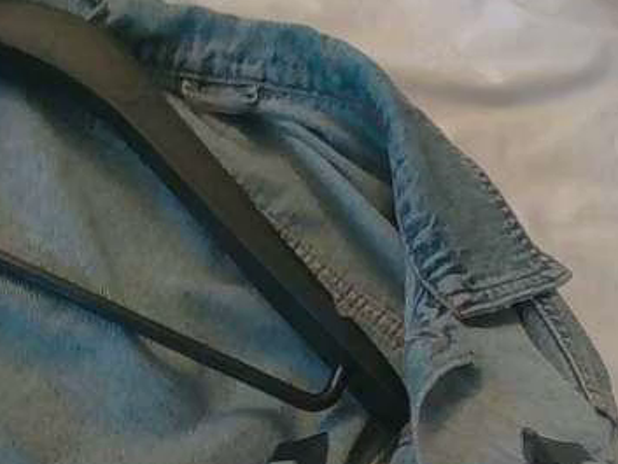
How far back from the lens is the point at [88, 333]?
30.9 centimeters
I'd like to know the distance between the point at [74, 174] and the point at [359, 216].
14.7 centimeters
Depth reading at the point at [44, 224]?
33.2 centimeters
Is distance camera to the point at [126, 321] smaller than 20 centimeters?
no
